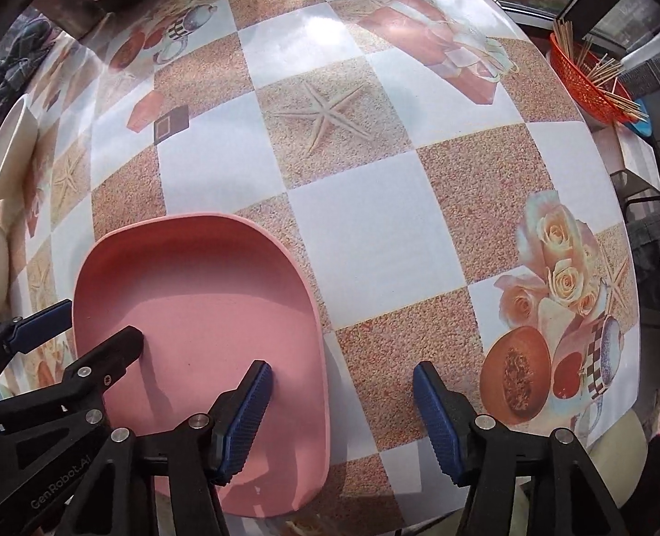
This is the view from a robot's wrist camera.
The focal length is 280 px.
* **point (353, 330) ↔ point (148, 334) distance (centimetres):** 10.4
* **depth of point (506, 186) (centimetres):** 12.1
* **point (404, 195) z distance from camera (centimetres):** 12.5
